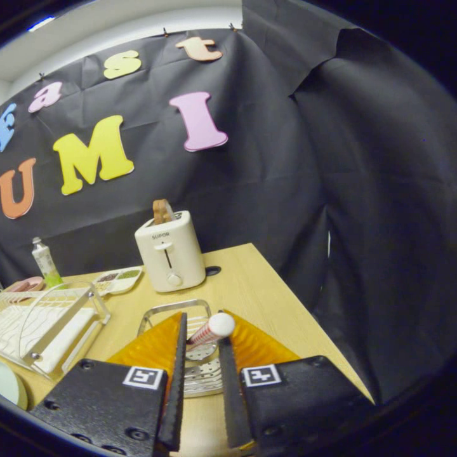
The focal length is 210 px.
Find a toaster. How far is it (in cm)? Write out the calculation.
Pixel: (171, 252)
Opposite edges: (142, 259), (198, 241)
Size in pixels = sqrt((198 - 142)^2 + (259 - 241)^2) = 59 px
Real size: about 12.3 cm
Depth = focal length * real size / size in pixels = 210 * 12.3 / 59 = 43.8 cm
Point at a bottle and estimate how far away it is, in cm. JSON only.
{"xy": [46, 262], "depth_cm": 48.2}
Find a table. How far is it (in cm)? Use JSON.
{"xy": [259, 285], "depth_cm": 37.3}
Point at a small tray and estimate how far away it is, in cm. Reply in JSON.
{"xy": [117, 278], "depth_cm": 54.5}
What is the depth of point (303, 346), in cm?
18.9
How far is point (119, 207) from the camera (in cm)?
70.2
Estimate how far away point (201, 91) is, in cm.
61.4
